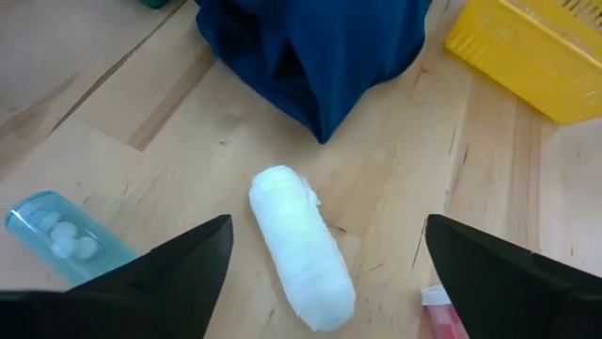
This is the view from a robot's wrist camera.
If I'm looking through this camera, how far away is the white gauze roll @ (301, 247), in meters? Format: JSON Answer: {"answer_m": 0.141}
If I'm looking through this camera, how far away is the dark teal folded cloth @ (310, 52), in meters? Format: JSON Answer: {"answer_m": 0.152}
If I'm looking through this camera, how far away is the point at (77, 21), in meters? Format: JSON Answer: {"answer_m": 0.187}
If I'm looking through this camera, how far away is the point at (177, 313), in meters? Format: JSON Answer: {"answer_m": 0.070}
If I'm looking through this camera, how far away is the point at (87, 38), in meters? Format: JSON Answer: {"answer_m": 0.184}
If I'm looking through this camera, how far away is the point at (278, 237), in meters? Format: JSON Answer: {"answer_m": 0.144}
